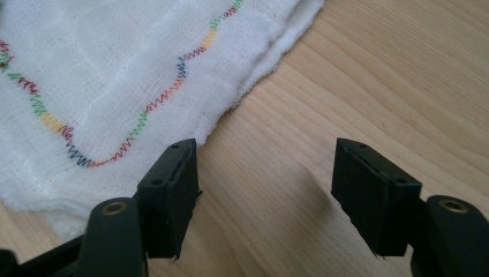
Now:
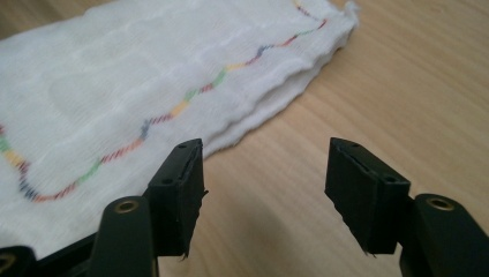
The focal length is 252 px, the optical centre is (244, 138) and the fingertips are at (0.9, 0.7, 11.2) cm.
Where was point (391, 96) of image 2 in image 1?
[390, 25]
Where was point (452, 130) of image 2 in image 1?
[457, 60]
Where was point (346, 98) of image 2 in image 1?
[341, 28]
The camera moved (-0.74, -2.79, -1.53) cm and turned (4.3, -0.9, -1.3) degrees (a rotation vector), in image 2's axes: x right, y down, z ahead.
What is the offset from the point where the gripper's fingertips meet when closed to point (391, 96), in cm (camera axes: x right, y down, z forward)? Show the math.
Match in image 1: (390, 25)
Lens distortion: small
Corrected for the turn = (390, 25) rotated by (-4.3, 0.9, 1.3) degrees = (393, 49)
Parallax in y = 49 - 96 = -47 px
Pixels from centre = 49 - 138 = -89 px
Depth = (focal length × move down - pixels from centre × move ahead) / parallax = (252 × (-2.79) - (-89) × (-1.53)) / (-47) = (-703.08 - 136.17) / (-47) = -839.25 / (-47) = 17.9 cm
Right of the camera ≈ 10.6 cm
Down from the camera ≈ -3.0 cm
From the fingertips = (right, down, depth) - fingertips = (10.6, -3.0, 17.9) - (0.9, 0.7, 11.2) = (9.7, -3.7, 6.7) cm
Between the fingers? no
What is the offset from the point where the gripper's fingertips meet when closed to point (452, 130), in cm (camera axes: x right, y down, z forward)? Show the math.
Match in image 1: (457, 60)
Lens distortion: small
Corrected for the turn = (457, 60) rotated by (-4.3, 0.9, 1.3) degrees = (461, 84)
Parallax in y = 84 - 130 = -46 px
Pixels from centre = 84 - 138 = -54 px
Depth = (focal length × move down - pixels from centre × move ahead) / parallax = (252 × (-2.79) - (-54) × (-1.53)) / (-46) = (-703.08 - 82.62) / (-46) = -785.7 / (-46) = 17.1 cm
Right of the camera ≈ 14.3 cm
Down from the camera ≈ -0.5 cm
From the fingertips = (right, down, depth) - fingertips = (14.3, -0.5, 17.1) - (0.9, 0.7, 11.2) = (13.4, -1.2, 5.9) cm
Between the fingers? no
